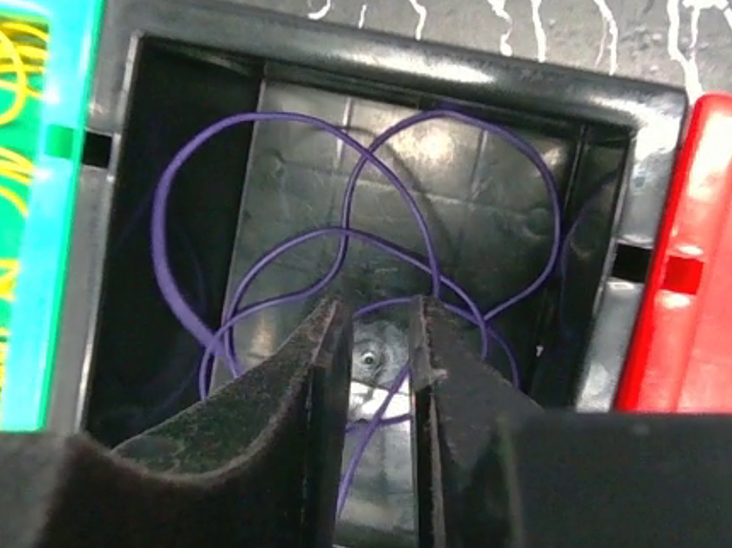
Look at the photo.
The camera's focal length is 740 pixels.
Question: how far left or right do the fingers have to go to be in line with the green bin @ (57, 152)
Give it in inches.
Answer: left 2.7

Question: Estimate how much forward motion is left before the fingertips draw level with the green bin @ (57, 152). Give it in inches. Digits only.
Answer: 1.2

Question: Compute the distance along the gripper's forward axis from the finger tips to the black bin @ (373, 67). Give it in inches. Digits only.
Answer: 1.4

